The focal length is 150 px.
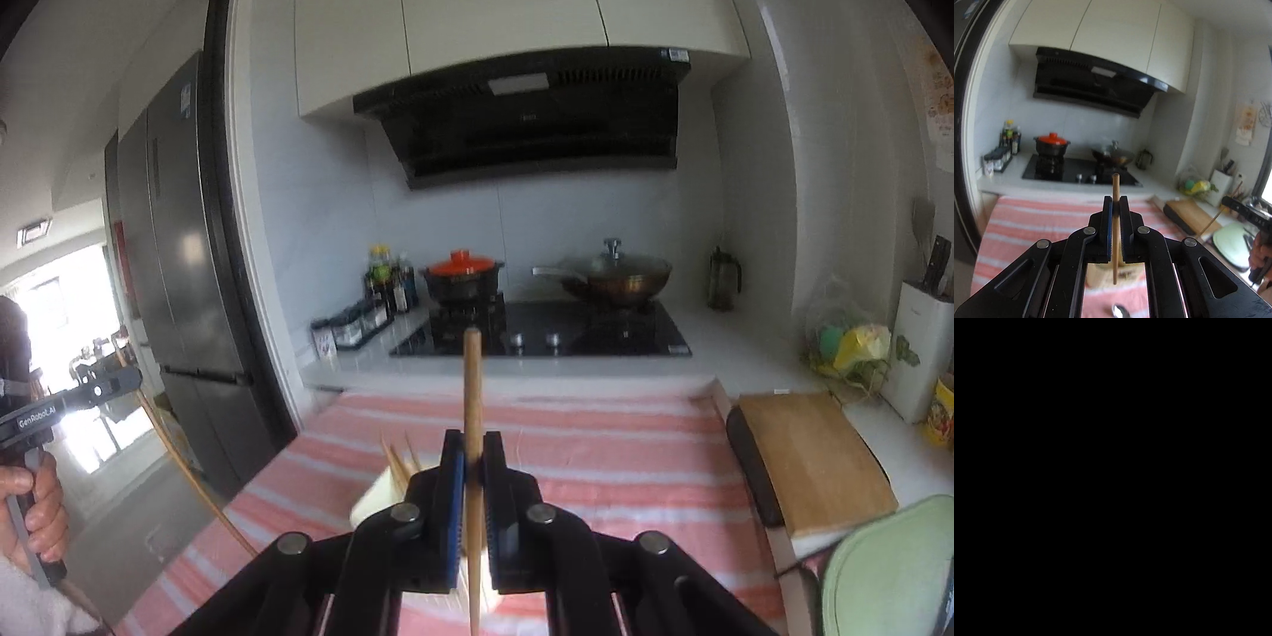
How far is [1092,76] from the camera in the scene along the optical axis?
90.7cm

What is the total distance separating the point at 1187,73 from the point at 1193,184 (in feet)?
2.77

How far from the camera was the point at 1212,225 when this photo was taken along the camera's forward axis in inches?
24.04

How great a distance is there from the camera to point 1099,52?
2.330 ft

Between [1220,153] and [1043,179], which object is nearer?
[1043,179]

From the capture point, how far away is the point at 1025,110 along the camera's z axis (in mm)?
988

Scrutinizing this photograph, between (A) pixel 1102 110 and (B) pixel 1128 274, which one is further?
(A) pixel 1102 110

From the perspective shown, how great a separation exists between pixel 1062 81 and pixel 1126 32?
531 millimetres

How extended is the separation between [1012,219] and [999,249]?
6.24 inches

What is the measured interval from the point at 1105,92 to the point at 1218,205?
116.7cm

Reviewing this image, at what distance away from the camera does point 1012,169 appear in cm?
74.1

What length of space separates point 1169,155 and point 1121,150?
390mm

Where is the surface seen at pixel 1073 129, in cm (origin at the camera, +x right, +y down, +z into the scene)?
(-31.8, -24.2, 117.5)

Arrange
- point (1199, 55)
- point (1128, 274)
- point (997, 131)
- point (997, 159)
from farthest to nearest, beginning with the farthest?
point (1199, 55), point (997, 131), point (997, 159), point (1128, 274)

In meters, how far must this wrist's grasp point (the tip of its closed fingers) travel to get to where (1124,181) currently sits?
0.86

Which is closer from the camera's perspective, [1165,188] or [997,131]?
[997,131]

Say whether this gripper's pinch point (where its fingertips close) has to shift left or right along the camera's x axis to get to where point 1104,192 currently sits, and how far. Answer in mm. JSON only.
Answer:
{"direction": "left", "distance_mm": 50}

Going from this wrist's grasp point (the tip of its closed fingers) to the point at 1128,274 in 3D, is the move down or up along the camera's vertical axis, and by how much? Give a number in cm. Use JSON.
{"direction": "down", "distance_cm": 26.3}

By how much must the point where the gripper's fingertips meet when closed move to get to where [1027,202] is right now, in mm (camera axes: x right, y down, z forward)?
(-395, 164, 470)

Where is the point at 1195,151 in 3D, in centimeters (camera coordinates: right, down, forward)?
(63.8, -5.9, 104.9)

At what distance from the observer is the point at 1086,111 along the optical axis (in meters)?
1.17

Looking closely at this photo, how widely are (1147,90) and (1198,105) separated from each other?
0.41 meters

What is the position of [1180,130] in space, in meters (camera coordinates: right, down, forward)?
(0.503, -0.212, 1.043)

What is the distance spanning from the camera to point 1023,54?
68.8 centimetres

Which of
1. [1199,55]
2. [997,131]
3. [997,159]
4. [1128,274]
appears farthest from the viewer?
[1199,55]

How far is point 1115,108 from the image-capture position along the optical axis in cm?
115.1

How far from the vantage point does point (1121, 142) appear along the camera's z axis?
4.446 feet
